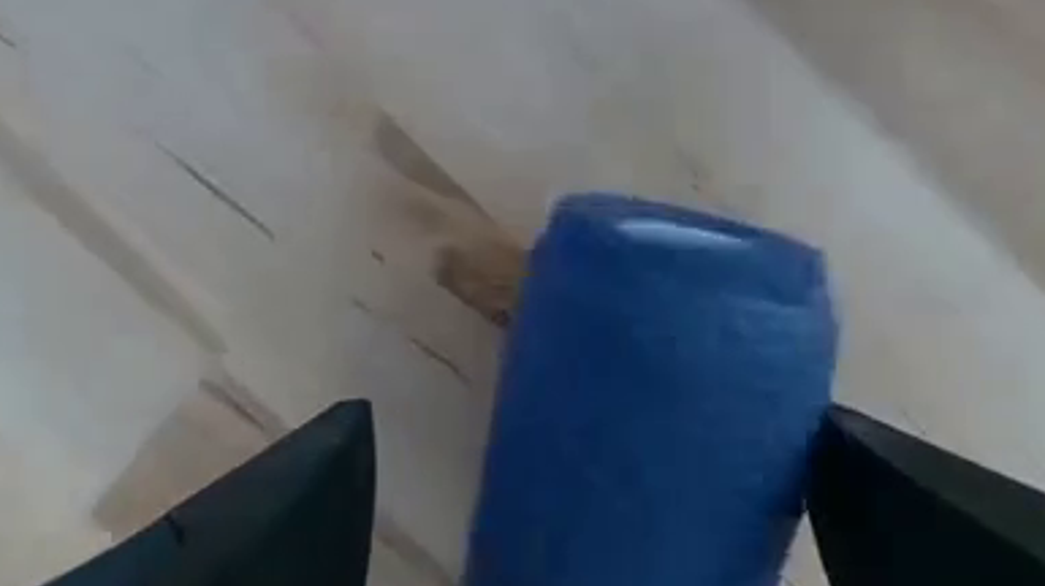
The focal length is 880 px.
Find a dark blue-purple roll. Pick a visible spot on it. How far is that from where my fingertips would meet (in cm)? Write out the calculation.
Where the fingertips would meet: at (598, 441), depth ≈ 10.9 cm
Dark blue-purple roll: at (669, 367), depth ≈ 9.2 cm
Ahead = object depth - fingertip depth = 9.2 - 10.9 = -1.7 cm
Right of the fingertips ≈ 0.6 cm
Down from the fingertips ≈ -1.0 cm
Total distance = √(ahead² + right² + down²) = √((-1.7)² + 0.6² + (-1.0)²) = 2.1 cm
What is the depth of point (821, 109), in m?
0.117
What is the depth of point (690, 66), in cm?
12.0
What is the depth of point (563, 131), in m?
0.125
